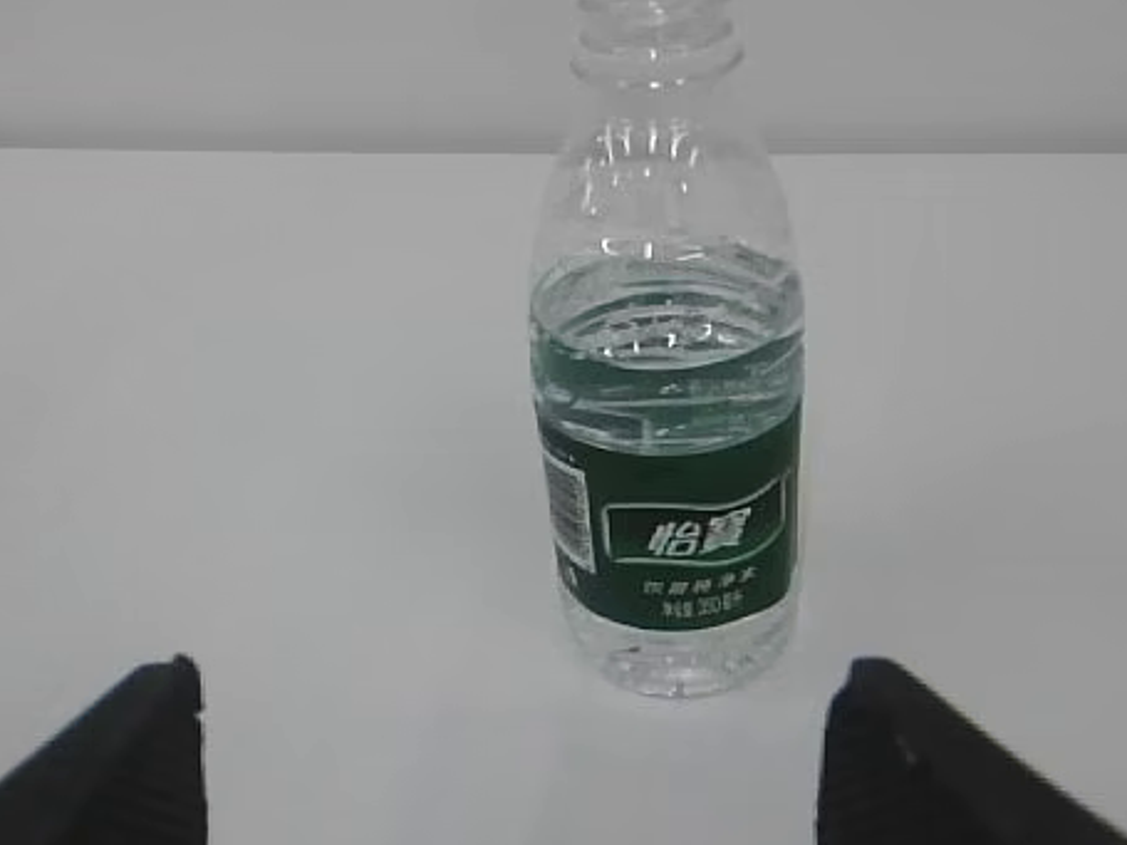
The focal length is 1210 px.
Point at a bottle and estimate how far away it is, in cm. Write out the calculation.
Pixel: (670, 380)
Edges: (528, 327), (803, 327)
Apparent size = 803 − 528 = 275 px
Actual size ≈ 6.0 cm
Depth = focal length × actual size / apparent size = 1210 × 6.0 / 275 = 26.4 cm
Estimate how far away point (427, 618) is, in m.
0.35
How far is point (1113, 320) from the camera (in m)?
0.42
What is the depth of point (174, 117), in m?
0.65
